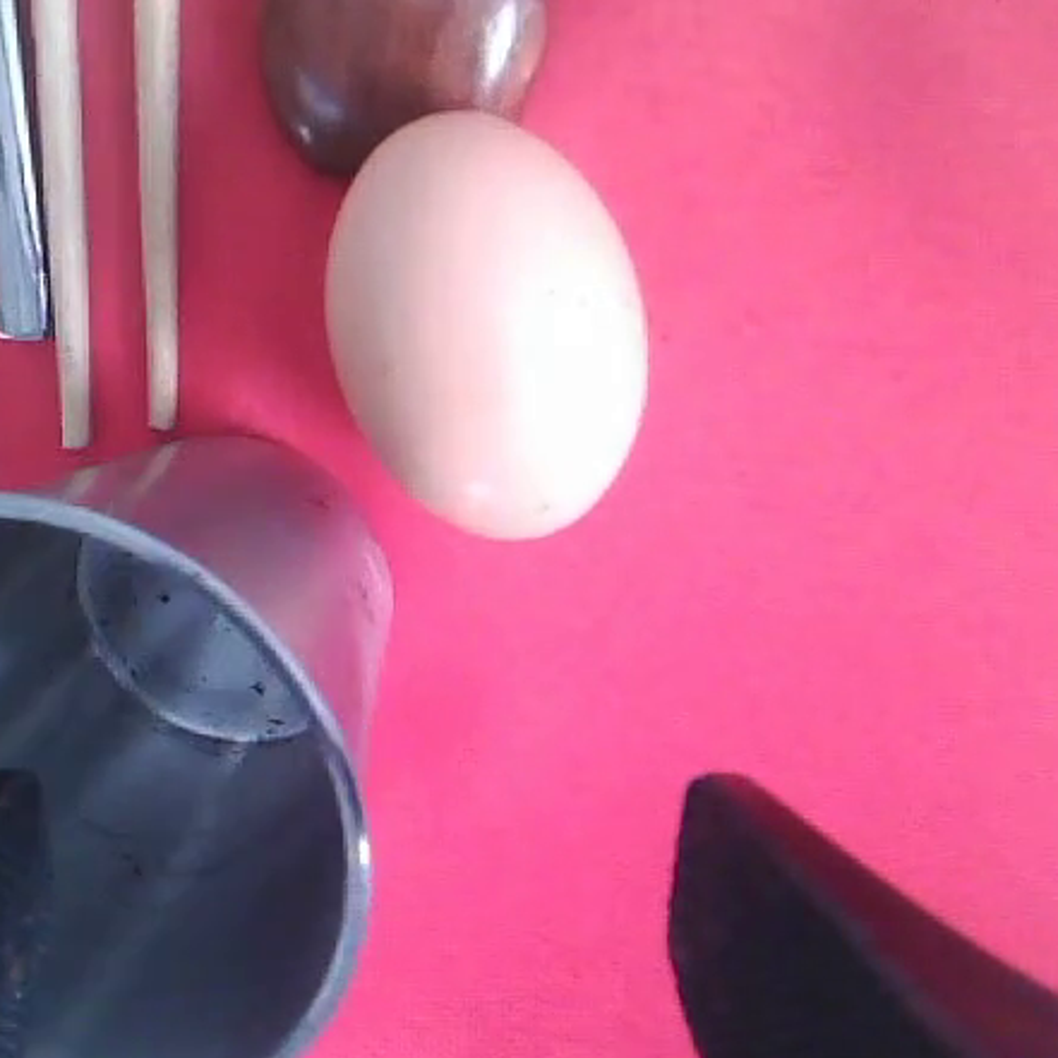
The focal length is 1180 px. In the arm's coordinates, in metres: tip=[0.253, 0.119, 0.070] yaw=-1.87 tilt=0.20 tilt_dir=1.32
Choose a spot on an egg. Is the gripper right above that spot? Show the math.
Egg: at (483, 289)
Where the gripper would land: (373, 857)
Error right in the image ≈ 0.004 m
Error up in the image ≈ 0.051 m
Image right, in the arm's axes = (cos(yaw), sin(yaw)) = (cos(-1.87), sin(-1.87)) = (-0.295, -0.956)
Image up, in the arm's axes = (-sin(yaw), cos(yaw)) = (0.956, -0.295)
Move = error right × image right + error up × image up = 0.004 × (-0.295, -0.956) + 0.051 × (0.956, -0.295) = (0.048, -0.019) m
Goal = tip + move = (0.253, 0.119) + (0.048, -0.019) = (0.301, 0.100) m
Distance to move = √(0.048² + (-0.019)²) = 0.052 m
Lined up (within 0.02 m)? 0.052 ≥ 0.02, so no
